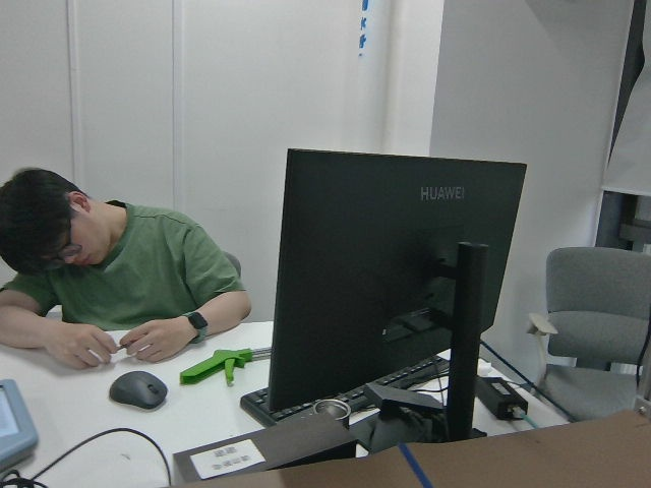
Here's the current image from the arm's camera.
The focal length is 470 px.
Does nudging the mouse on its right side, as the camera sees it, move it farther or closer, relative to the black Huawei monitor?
Farther

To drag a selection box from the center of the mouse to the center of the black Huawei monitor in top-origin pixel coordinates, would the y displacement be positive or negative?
Negative

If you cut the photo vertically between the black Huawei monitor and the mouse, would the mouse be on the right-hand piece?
No

